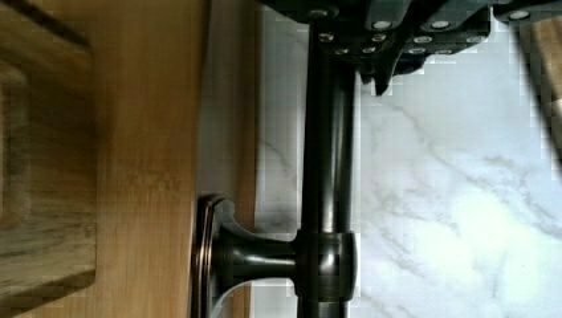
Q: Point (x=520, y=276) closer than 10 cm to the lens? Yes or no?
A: No.
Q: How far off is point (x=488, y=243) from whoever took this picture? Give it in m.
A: 0.243 m.
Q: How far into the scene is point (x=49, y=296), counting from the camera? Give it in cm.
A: 10.9 cm.
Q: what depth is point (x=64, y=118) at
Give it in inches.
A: 4.4 in.
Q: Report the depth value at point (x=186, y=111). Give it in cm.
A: 12.8 cm.
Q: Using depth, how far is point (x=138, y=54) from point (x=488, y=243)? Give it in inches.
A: 8.6 in.
